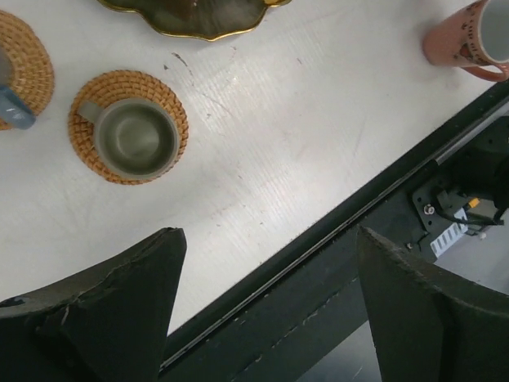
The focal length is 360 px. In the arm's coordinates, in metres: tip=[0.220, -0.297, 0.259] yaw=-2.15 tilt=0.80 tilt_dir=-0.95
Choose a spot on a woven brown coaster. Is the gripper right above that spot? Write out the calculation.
Woven brown coaster: pixel (32, 81)
Spot straight below the gripper: (191, 179)
Offset right in the image ≈ -0.135 m
Offset up in the image ≈ 0.090 m
Image right, in the arm's axes = (cos(yaw), sin(yaw)) = (cos(-2.15), sin(-2.15)) = (-0.547, -0.837)
Image up, in the arm's axes = (-sin(yaw), cos(yaw)) = (0.837, -0.547)
Move = offset right × image right + offset up × image up = -0.135 × (-0.547, -0.837) + 0.090 × (0.837, -0.547) = (0.149, 0.064) m
Target = tip + move = (0.220, -0.297) + (0.149, 0.064) = (0.369, -0.233) m
Distance to move = √(0.149² + 0.064²) = 0.162 m
Lined up (within 0.02 m)? 0.162 ≥ 0.02, so no
